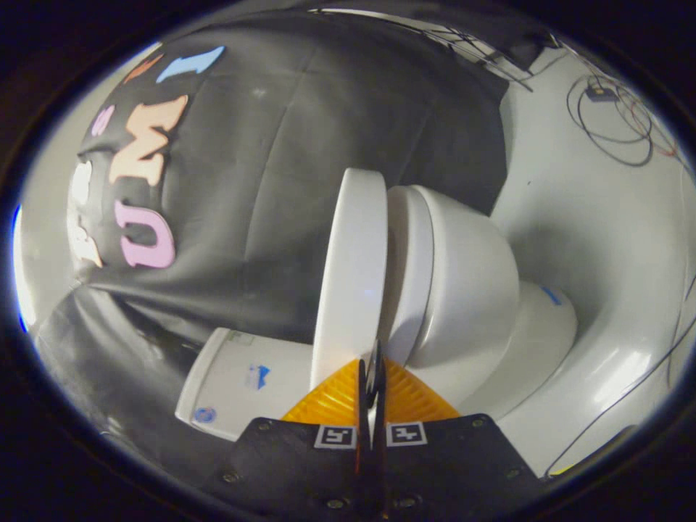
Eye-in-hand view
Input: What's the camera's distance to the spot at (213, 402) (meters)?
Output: Looks like 0.314 m.
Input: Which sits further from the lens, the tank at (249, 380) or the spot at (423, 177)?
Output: The farther one is the spot at (423, 177).
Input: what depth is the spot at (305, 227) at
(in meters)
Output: Close to 0.669 m.
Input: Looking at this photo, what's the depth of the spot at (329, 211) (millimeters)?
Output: It's about 646 mm away.
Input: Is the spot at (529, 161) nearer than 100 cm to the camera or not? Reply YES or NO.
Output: YES
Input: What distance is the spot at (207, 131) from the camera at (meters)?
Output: Roughly 0.522 m from the viewpoint.
